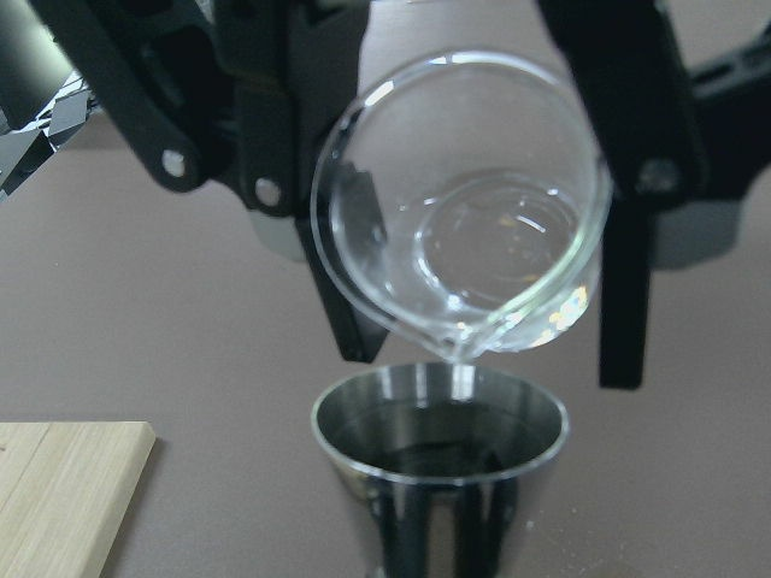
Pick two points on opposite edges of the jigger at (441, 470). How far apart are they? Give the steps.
Actual span ≈ 3.5 cm
Edge pixels: (336, 470), (547, 470)
Span in the image = 547 - 336 = 211 px
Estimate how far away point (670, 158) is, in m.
0.075
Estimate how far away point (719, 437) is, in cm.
32.0
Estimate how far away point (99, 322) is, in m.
0.448
